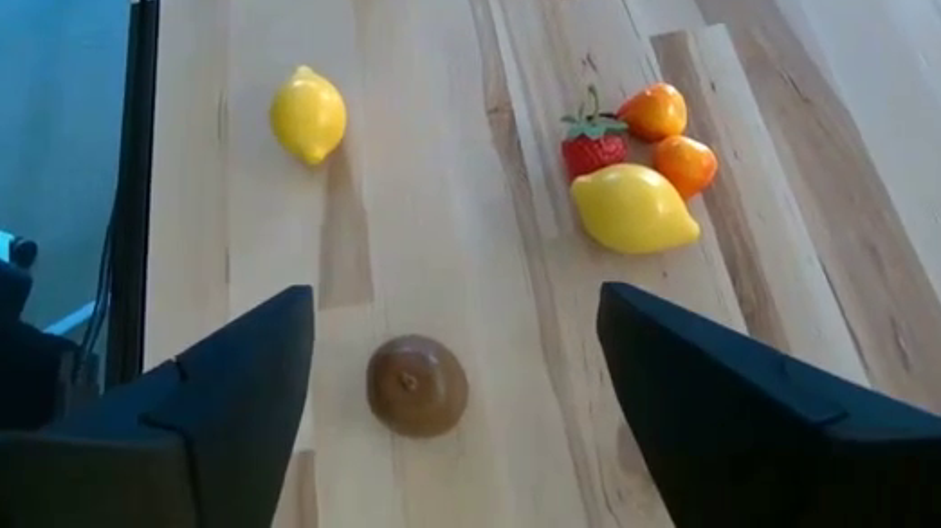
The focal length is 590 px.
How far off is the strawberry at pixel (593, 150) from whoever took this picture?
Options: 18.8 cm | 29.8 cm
29.8 cm

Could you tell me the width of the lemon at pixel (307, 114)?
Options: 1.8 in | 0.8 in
1.8 in

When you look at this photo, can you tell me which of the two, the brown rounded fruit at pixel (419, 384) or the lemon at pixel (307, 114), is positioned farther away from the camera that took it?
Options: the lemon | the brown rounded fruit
the lemon

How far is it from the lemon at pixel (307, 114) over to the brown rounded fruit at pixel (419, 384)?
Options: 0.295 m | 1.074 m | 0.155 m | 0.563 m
0.155 m

